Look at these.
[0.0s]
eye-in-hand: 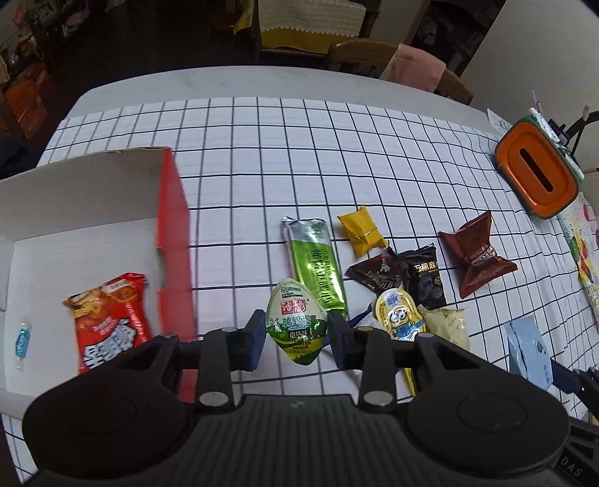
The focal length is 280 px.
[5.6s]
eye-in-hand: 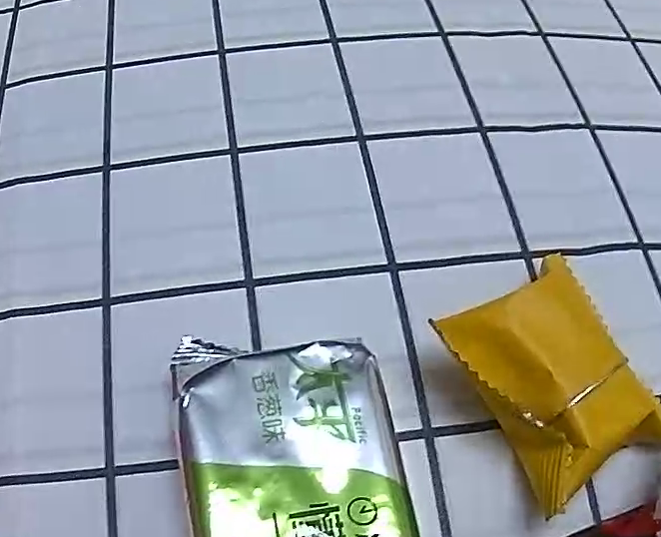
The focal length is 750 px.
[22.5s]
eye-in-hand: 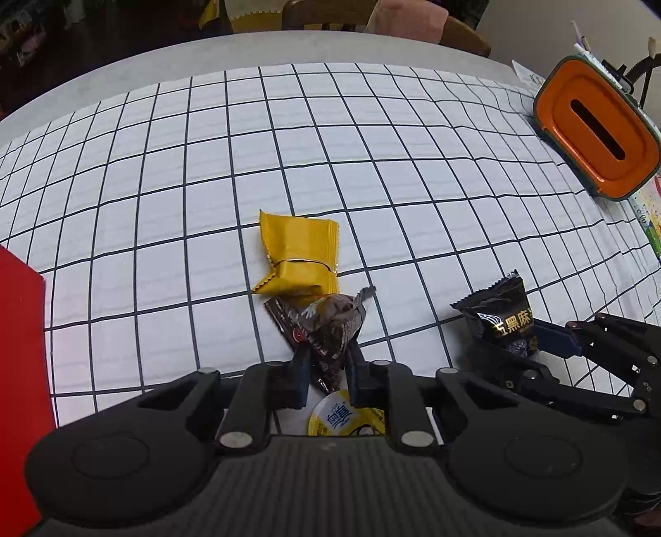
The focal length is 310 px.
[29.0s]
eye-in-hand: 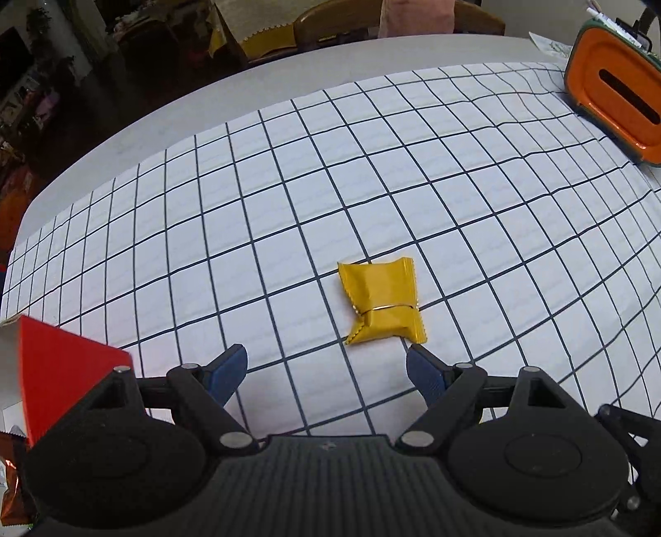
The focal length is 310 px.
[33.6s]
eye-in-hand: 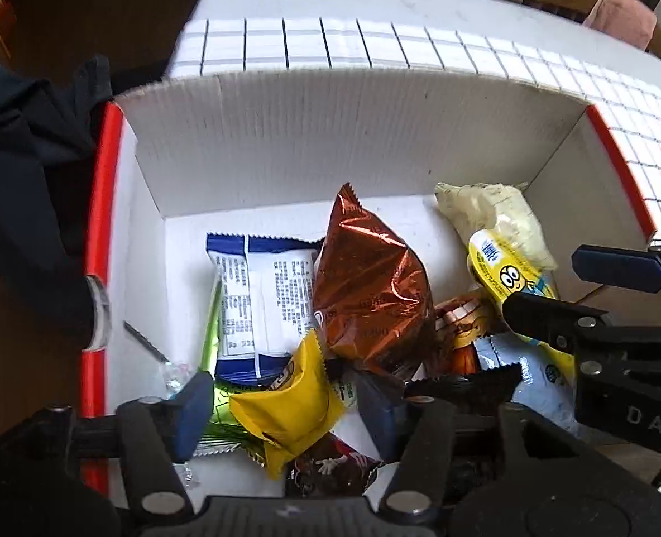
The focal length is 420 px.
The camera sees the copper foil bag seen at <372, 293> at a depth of 0.19 m.
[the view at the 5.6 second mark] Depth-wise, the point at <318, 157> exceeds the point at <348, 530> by 0.08 m.
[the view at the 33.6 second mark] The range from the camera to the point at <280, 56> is 0.34 m.
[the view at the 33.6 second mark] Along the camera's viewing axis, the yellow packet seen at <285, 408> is 0.17 m out.
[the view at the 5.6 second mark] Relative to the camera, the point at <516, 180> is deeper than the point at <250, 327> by 0.03 m.
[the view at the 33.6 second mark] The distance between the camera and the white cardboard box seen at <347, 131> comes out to 0.22 m.
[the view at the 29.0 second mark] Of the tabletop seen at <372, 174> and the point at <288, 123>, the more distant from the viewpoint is the point at <288, 123>.
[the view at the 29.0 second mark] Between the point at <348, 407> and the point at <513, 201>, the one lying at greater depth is the point at <513, 201>.
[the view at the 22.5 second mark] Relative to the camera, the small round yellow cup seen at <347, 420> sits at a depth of 0.15 m.
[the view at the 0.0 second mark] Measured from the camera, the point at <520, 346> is 0.30 m away.
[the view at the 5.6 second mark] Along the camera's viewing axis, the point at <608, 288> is 0.20 m out.
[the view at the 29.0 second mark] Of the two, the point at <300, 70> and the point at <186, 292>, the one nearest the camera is the point at <186, 292>.
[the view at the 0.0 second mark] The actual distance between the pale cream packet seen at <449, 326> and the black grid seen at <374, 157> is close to 0.26 m.
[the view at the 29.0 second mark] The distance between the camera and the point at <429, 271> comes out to 0.21 m.
